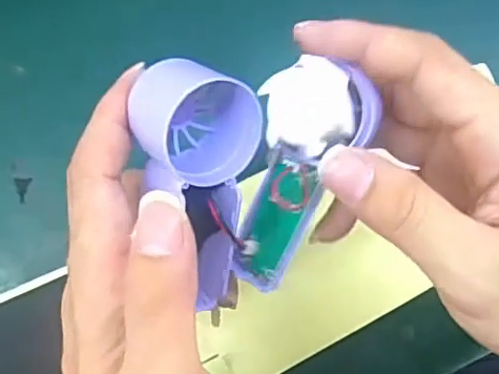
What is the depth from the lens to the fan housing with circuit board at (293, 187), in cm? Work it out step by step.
Edges: (362, 71), (234, 268)
Actual span parallel to the image plane ~ 8.7 cm
Span in pixels = sqrt((362 - 234)**2 + (268 - 71)**2) = 235 px
Focal length ~ 620 px
Distance = focal length * actual span / span in pixels = 620 * 8.7 / 235 = 23.0 cm
